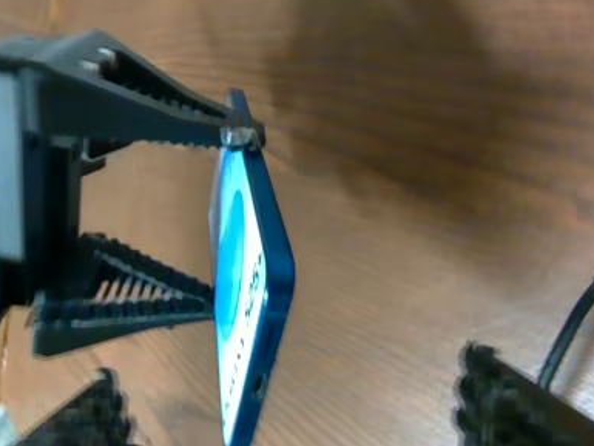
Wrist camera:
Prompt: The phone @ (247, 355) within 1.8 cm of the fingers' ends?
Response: No

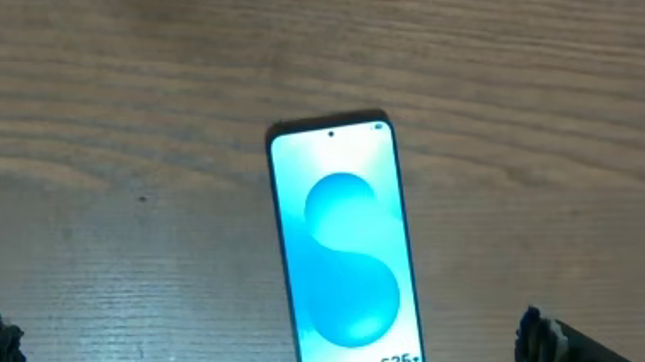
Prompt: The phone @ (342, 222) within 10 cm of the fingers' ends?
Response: No

